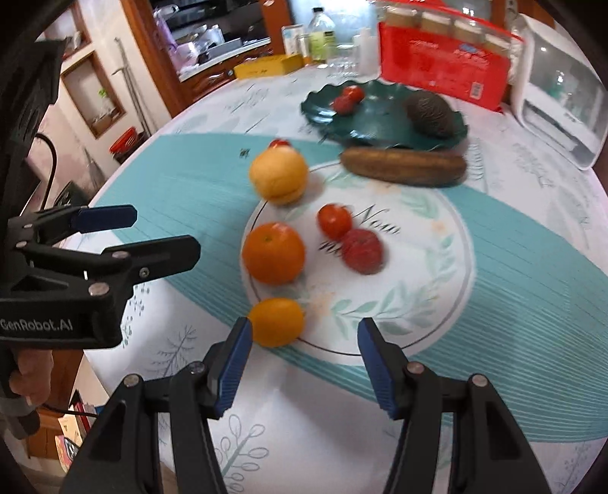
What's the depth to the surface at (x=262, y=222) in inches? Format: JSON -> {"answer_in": 8.2}
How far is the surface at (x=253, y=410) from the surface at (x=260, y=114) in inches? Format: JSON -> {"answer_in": 16.2}
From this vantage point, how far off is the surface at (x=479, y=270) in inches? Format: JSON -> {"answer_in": 6.1}
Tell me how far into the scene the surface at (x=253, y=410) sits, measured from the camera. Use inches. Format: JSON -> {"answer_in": 5.2}
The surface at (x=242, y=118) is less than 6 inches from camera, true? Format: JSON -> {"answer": false}
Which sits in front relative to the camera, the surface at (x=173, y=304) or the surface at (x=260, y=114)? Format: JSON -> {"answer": "surface at (x=173, y=304)"}
